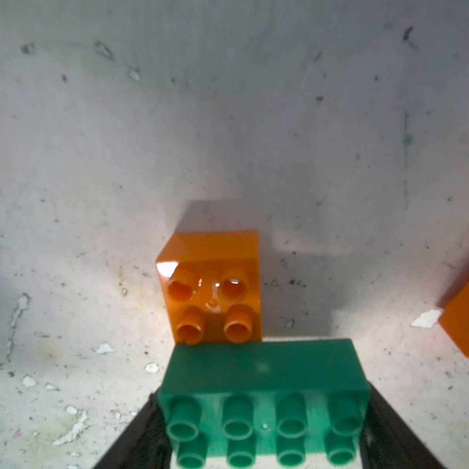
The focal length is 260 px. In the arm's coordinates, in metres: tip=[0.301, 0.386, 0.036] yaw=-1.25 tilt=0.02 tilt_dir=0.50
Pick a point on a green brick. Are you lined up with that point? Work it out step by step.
Green brick: at (265, 377)
Going straight down, the gripper lands at: (260, 392)
Gap right in the picture ≈ 0.001 m
Gap up in the picture ≈ 0.020 m
Picture right, in the arm's axes = (cos(yaw), sin(yaw)) = (cos(-1.25), sin(-1.25)) = (0.315, -0.949)
Picture up, in the arm's axes = (-sin(yaw), cos(yaw)) = (0.949, 0.315)
Move = gap right × picture right + gap up × picture up = 0.001 × (0.315, -0.949) + 0.020 × (0.949, 0.315) = (0.019, 0.005) m
New position = tip + move = (0.301, 0.386) + (0.019, 0.005) = (0.320, 0.391) m
Distance to move = √(0.019² + 0.005²) = 0.01965 m
Lined up (within 0.02 m)? 0.01965 < 0.02, so yes
